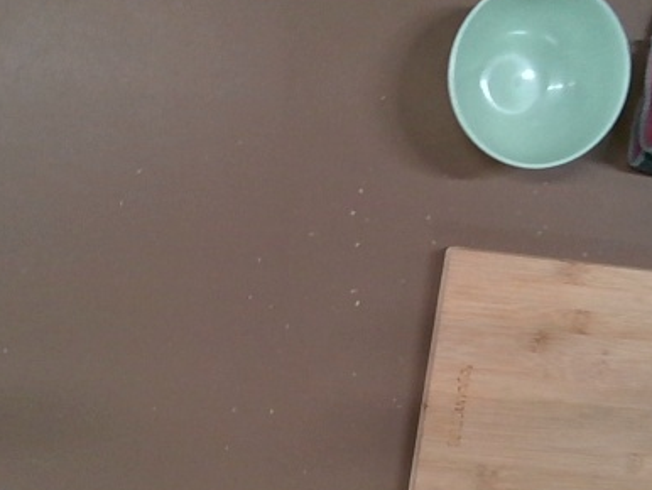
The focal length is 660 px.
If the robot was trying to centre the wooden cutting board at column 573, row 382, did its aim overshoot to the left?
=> Yes
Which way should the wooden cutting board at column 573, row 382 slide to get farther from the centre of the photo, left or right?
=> Right
